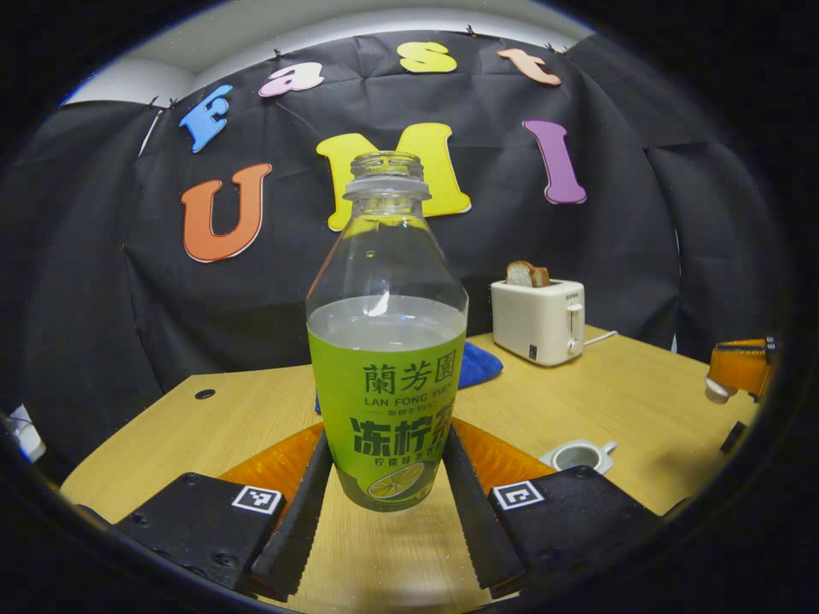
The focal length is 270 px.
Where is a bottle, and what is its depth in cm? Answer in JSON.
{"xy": [388, 299], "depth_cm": 8.2}
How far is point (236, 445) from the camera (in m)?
0.30
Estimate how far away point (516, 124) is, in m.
0.51
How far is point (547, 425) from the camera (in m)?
0.27
